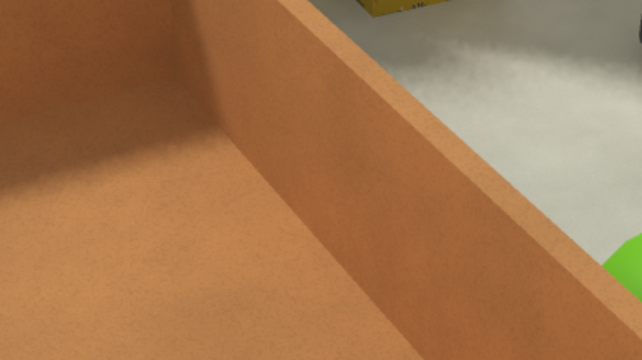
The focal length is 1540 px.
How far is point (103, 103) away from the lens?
0.54 metres

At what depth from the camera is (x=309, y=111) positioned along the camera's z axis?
456mm

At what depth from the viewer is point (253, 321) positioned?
0.45 meters

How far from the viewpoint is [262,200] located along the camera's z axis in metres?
0.49

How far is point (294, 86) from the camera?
461 mm

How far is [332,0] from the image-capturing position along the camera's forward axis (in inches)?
24.09

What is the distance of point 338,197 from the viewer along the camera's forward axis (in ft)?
1.49
